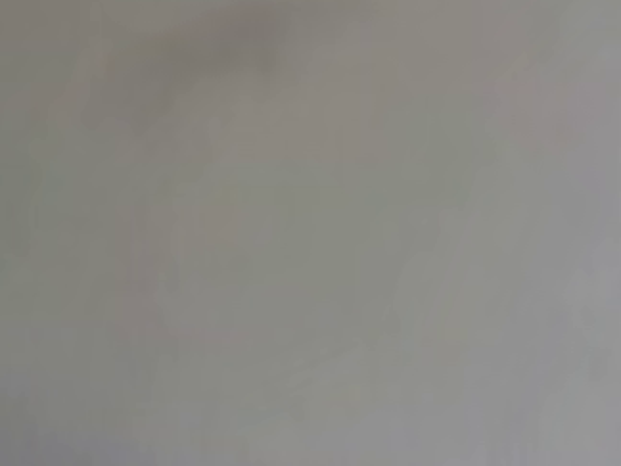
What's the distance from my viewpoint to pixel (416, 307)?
41.6 centimeters
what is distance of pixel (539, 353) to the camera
40.9 centimeters
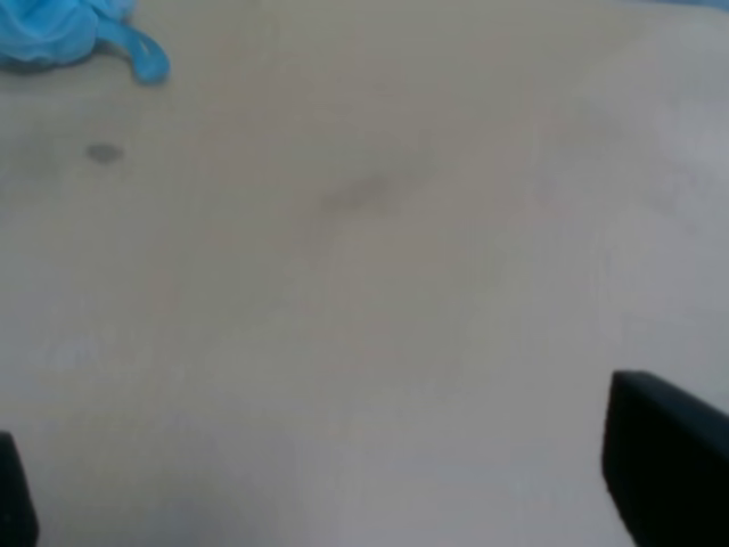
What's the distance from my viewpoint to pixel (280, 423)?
38.6 centimeters
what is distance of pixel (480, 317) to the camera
42.6 centimeters
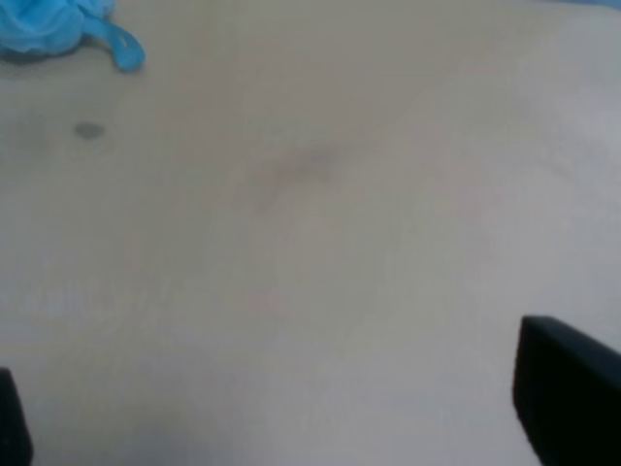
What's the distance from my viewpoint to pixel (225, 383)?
37.7 centimeters
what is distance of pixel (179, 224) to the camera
44.4 centimeters
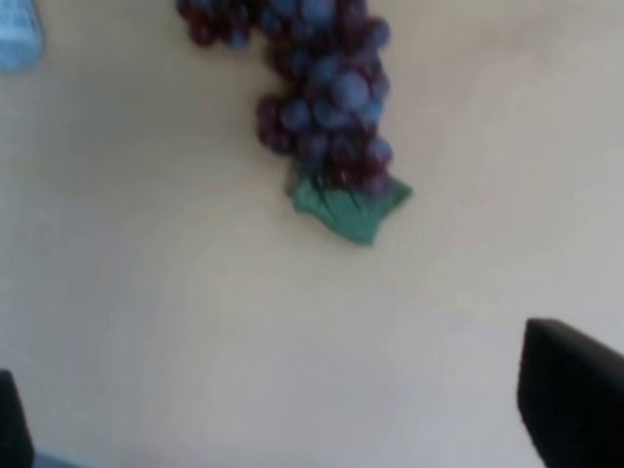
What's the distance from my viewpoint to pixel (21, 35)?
36.0 centimeters
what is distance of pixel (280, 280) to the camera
37.5 centimeters
